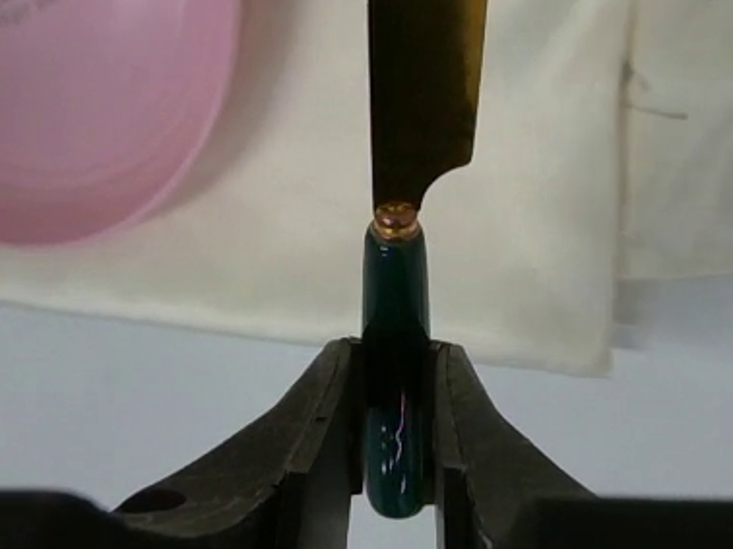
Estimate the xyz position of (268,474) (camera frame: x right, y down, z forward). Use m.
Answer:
(-0.011, 0.022, 0.085)

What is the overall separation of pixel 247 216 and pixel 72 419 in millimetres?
154

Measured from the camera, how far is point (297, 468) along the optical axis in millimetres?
86

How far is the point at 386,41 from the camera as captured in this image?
0.366 feet

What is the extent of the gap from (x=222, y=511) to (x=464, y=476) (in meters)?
0.03

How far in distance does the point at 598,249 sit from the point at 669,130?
4.2 cm

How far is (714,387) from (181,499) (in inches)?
8.14

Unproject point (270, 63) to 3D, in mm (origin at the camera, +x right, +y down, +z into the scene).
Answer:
(-30, -66, 240)

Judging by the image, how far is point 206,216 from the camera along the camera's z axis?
10.60 inches

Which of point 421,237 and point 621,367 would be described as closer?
point 421,237

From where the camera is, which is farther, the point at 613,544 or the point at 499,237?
the point at 499,237

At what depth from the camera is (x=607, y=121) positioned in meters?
0.21

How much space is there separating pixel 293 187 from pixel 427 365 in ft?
0.43

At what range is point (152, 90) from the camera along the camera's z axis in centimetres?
25.6

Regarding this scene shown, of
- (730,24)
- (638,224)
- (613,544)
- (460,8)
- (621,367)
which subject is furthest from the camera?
(621,367)

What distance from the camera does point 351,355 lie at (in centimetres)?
13.5

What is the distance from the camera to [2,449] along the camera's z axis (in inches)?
15.02

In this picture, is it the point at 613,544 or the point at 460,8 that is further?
the point at 460,8

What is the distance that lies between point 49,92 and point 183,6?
0.07 m

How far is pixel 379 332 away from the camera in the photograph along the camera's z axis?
5.21 inches

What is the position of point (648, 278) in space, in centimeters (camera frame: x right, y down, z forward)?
(8.7, 0.1, 22.8)

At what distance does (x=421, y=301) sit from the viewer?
0.431 feet

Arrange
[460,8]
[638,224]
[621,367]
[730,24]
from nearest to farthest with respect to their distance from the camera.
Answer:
[460,8], [730,24], [638,224], [621,367]
